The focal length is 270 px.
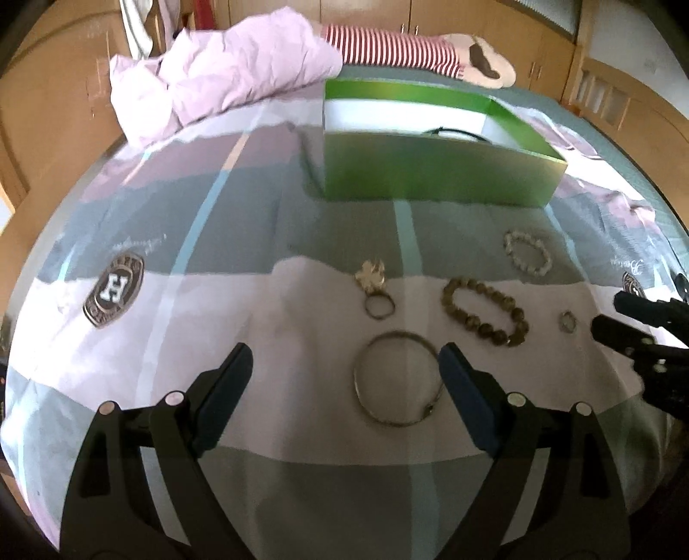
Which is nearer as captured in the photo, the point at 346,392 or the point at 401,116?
the point at 346,392

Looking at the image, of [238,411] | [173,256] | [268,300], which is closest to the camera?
[238,411]

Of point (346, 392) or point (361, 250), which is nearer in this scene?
point (346, 392)

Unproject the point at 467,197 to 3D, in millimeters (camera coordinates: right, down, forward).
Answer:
(126, -78, 244)

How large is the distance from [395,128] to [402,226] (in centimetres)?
22.6

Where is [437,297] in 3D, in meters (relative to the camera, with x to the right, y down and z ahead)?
(0.067, 0.018, 0.184)

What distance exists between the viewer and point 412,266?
200 mm

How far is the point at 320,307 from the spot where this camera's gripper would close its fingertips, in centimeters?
5.1

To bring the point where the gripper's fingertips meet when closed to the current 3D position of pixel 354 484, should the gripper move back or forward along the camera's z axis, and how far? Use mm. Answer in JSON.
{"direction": "back", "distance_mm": 19}

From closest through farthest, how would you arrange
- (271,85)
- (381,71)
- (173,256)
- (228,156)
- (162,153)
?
(173,256)
(228,156)
(162,153)
(271,85)
(381,71)

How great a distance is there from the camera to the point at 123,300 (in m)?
0.172

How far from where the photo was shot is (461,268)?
20.0 centimetres

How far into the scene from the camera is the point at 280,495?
106mm

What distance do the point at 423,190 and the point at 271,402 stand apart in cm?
21.9

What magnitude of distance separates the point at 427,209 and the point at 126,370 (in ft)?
0.969

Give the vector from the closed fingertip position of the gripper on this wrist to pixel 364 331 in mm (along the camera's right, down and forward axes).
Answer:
(13, 3, 38)

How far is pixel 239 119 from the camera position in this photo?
1.254 ft

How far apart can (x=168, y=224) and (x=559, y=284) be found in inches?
15.54

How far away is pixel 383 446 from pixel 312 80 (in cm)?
66.9

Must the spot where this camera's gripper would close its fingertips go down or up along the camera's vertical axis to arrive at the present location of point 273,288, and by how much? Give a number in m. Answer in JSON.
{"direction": "up", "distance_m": 0.024}

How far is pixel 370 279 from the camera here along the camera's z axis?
0.187 m

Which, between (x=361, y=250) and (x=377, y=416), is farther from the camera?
(x=361, y=250)

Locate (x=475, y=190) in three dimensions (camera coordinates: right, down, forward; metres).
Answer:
(0.133, -0.084, 0.237)

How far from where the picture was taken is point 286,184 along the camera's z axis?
0.850ft

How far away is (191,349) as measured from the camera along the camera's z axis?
0.155 m

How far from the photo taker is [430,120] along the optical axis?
35.0cm

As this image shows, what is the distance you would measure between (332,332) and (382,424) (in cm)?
6.7
